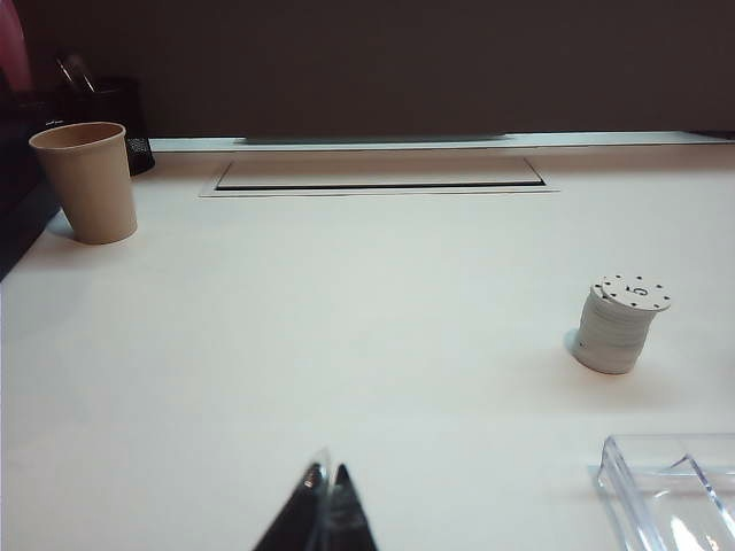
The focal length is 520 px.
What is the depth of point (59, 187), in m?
0.447
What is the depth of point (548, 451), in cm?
27.5
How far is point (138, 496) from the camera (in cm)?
25.4
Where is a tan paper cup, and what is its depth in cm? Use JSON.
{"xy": [83, 155], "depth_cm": 42.9}
